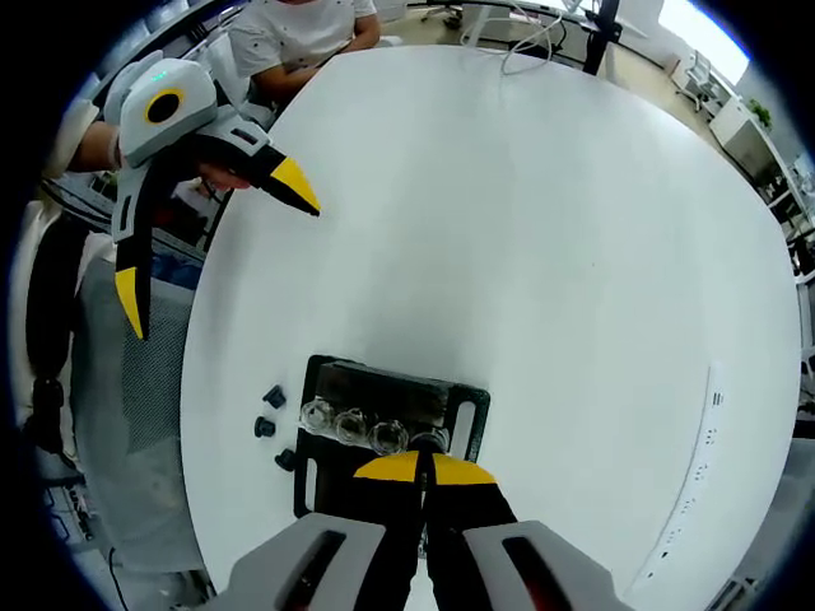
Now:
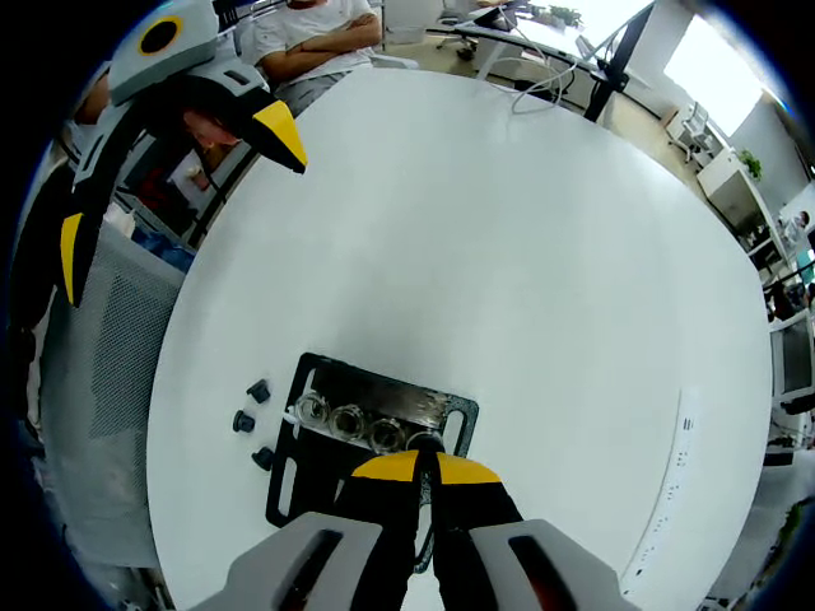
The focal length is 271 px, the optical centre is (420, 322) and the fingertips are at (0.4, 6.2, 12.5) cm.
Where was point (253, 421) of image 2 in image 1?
[273, 425]
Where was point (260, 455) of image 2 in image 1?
[282, 457]
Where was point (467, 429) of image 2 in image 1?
[480, 419]
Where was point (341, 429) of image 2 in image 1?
[348, 432]
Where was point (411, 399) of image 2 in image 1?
[415, 397]
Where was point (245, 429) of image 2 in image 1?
[266, 434]
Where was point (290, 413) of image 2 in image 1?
[300, 419]
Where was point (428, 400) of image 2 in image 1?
[431, 398]
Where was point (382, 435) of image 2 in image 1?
[388, 435]
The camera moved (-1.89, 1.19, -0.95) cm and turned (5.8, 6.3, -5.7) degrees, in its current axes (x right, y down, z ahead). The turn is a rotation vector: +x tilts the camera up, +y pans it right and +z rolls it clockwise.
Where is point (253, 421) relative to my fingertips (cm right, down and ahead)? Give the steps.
In image 1: (273, 425)
Lens distortion: noticeable, but triangulation still works here
Without the rotation = (273, 425) rotated by (-5.8, -6.3, 5.7) degrees = (211, 448)
Parallax in x = 211 - 253 = -42 px
Pixels from centre = 211 - 420 = -209 px
Depth = (focal length * move right - pixels from centre * move ahead) / parallax = (271 * (-1.89) - (-209) * (-0.95)) / (-42) = (-512.19 - 198.55) / (-42) = -710.74 / (-42) = 16.9 cm
Right of the camera ≈ -12.9 cm
Down from the camera ≈ 7.6 cm
From the fingertips = (right, down, depth) - fingertips = (-12.9, 7.6, 16.9) - (0.4, 6.2, 12.5) = (-13.3, 1.4, 4.4) cm
Between the fingers? no
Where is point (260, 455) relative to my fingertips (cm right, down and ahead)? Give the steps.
In image 1: (282, 457)
Lens distortion: noticeable, but triangulation still works here
Without the rotation = (282, 457) rotated by (-5.8, -6.3, 5.7) degrees = (216, 486)
Parallax in x = 216 - 260 = -44 px
Pixels from centre = 216 - 420 = -204 px
Depth = (focal length * move right - pixels from centre * move ahead) / parallax = (271 * (-1.89) - (-204) * (-0.95)) / (-44) = (-512.19 - 193.8) / (-44) = -705.99 / (-44) = 16.0 cm
Right of the camera ≈ -12.1 cm
Down from the camera ≈ 10.0 cm
From the fingertips = (right, down, depth) - fingertips = (-12.1, 10.0, 16.0) - (0.4, 6.2, 12.5) = (-12.5, 3.8, 3.5) cm
Between the fingers? no
